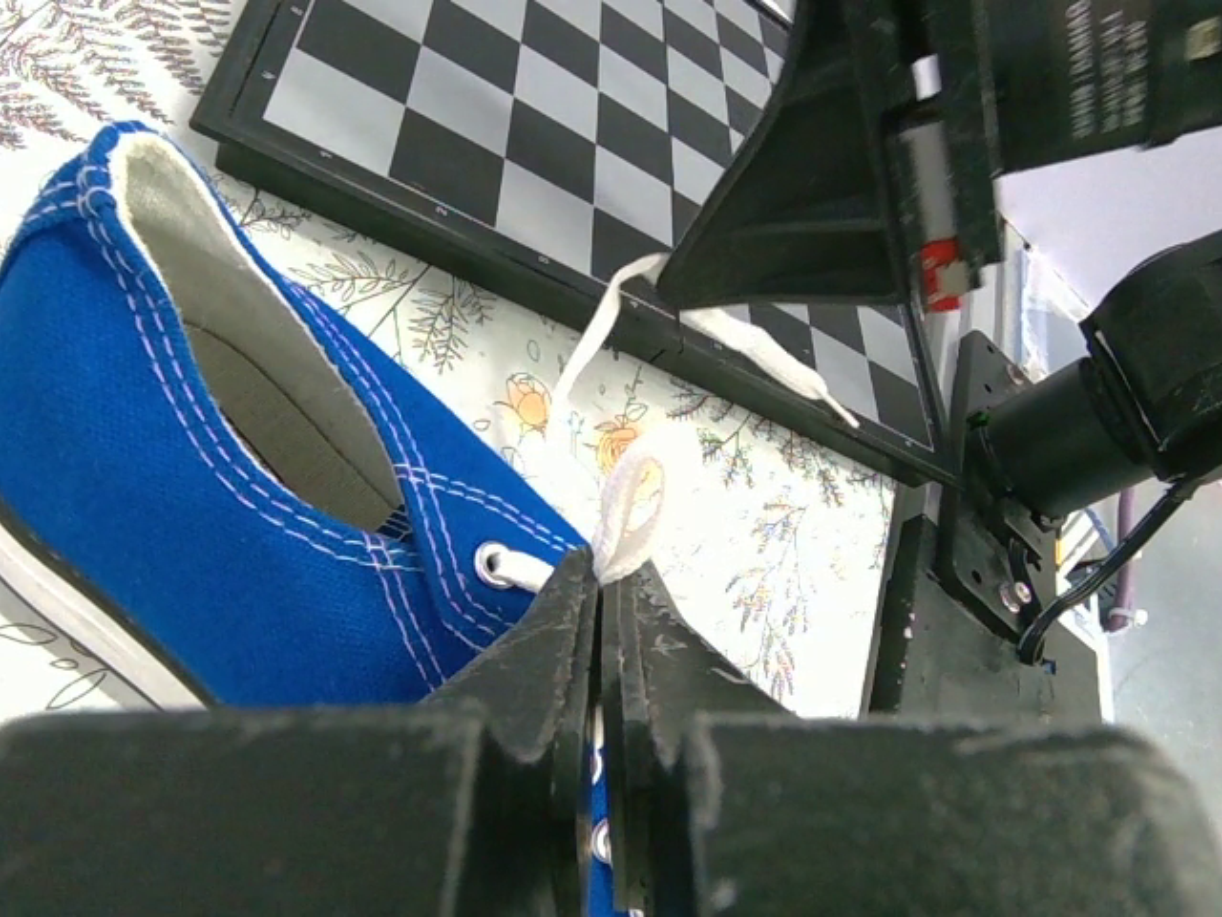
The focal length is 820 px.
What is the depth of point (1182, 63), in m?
0.172
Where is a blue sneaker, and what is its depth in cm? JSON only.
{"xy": [222, 488], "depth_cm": 13.3}
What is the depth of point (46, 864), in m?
0.029
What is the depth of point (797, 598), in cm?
29.1
